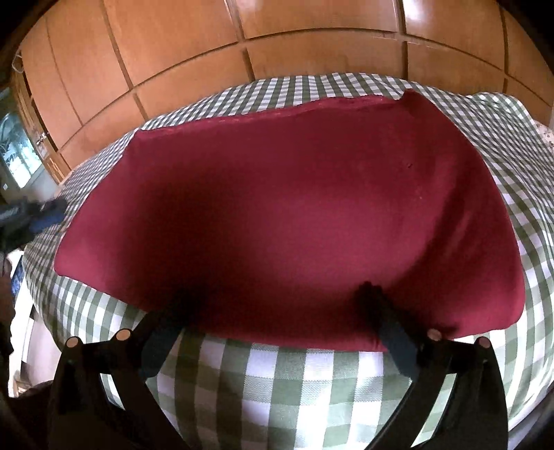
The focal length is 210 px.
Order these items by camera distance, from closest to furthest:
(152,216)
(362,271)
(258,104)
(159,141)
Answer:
(362,271) < (152,216) < (159,141) < (258,104)

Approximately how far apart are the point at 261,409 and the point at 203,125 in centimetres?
28.6

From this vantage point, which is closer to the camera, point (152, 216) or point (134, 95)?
point (152, 216)

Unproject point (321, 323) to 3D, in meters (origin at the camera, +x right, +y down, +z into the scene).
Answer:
(0.021, 0.042, 0.093)

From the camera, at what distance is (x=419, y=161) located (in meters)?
0.12

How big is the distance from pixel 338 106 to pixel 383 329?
219 millimetres

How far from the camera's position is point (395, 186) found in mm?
117

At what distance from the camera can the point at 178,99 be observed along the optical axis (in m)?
0.49

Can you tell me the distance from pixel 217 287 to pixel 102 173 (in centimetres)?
47.9

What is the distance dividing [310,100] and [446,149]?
9.84 inches

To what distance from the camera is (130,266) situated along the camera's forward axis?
0.13 meters

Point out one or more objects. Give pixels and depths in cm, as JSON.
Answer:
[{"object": "dark red cloth", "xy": [294, 215], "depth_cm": 12.4}]

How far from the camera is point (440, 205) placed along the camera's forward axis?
102 millimetres

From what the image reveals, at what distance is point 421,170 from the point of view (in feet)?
0.39

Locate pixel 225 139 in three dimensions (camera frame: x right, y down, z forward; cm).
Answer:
(-5.4, -9.6, 19.8)

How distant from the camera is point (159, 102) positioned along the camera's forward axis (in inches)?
19.58

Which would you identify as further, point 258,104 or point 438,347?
point 258,104

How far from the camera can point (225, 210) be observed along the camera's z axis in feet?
0.45
